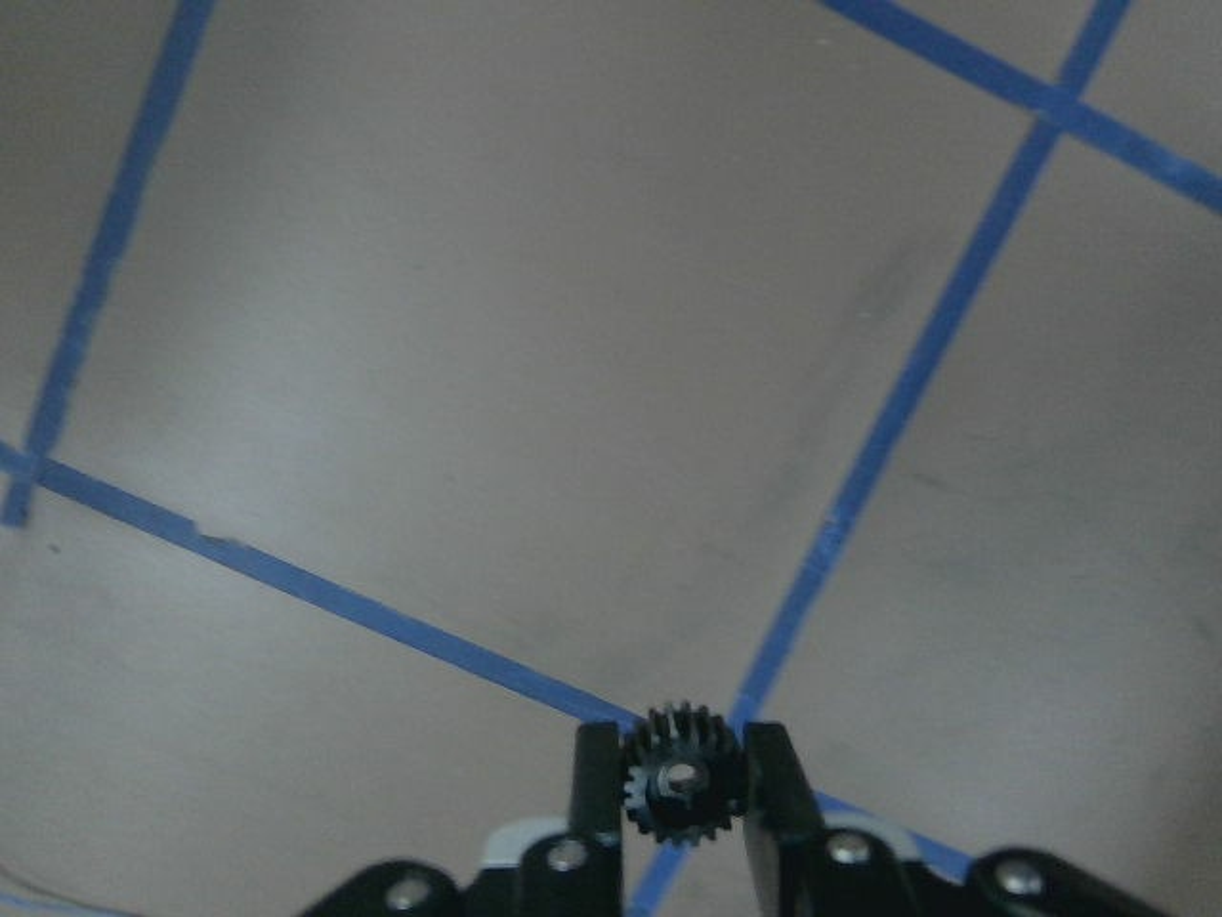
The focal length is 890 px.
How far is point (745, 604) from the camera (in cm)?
29.5
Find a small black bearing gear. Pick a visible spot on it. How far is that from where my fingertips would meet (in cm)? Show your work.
Where the fingertips would meet: pixel (680, 781), depth ~ 16.0 cm
Small black bearing gear: pixel (684, 778), depth ~ 15.8 cm
Ahead = object depth - fingertip depth = 15.8 - 16.0 = -0.2 cm
Right of the fingertips ~ 0.0 cm
Down from the fingertips ~ -0.1 cm
Distance = sqrt(ahead**2 + right**2 + down**2) = sqrt((-0.2)**2 + 0.0**2 + (-0.1)**2) = 0.2 cm
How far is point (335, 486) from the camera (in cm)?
28.6
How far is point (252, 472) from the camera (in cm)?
28.5
